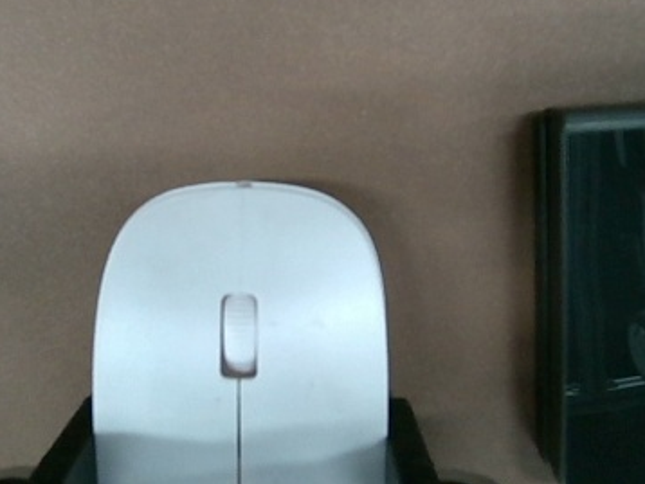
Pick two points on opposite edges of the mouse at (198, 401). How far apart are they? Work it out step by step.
Actual size ≈ 5.6 cm
Edge pixels: (92, 401), (386, 401)
Size in pixels = 386 − 92 = 294 px
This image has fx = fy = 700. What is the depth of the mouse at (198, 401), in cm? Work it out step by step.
Depth = focal length × actual size / size in pixels = 700 × 5.6 / 294 = 13.3 cm
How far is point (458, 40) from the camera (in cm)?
14.2
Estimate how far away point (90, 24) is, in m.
0.143
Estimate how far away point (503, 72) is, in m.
0.143
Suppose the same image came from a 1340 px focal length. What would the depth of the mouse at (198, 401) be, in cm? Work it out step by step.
Depth = focal length × actual size / size in pixels = 1340 × 5.6 / 294 = 25.5 cm
